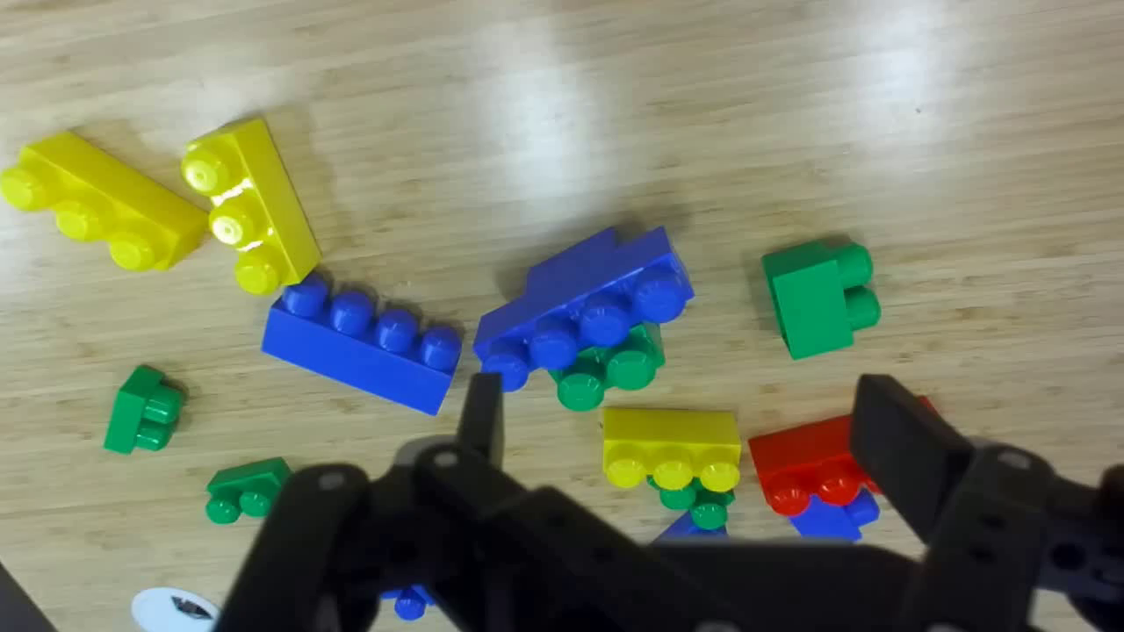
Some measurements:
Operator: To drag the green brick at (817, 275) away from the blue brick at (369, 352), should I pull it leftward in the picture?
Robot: no
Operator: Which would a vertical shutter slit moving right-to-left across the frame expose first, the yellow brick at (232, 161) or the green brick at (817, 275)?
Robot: the green brick
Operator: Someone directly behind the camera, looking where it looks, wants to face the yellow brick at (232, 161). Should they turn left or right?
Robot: left
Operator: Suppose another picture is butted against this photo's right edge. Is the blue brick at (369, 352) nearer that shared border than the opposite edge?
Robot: no
